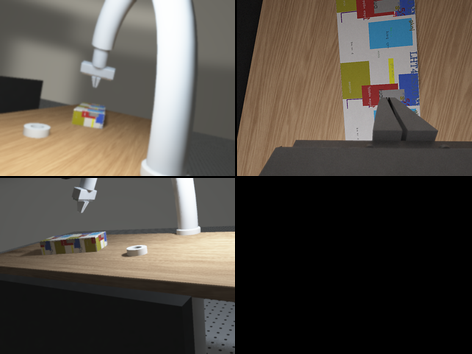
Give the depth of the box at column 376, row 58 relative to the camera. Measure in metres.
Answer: 0.197
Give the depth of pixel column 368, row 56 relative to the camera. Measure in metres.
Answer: 0.198
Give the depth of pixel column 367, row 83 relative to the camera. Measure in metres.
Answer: 0.199
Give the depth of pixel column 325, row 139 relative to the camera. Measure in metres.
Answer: 0.264
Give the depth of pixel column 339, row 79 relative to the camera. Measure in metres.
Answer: 0.256
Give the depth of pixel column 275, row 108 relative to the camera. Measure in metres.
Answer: 0.272
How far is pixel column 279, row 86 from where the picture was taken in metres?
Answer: 0.269
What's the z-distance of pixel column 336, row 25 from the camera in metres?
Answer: 0.253
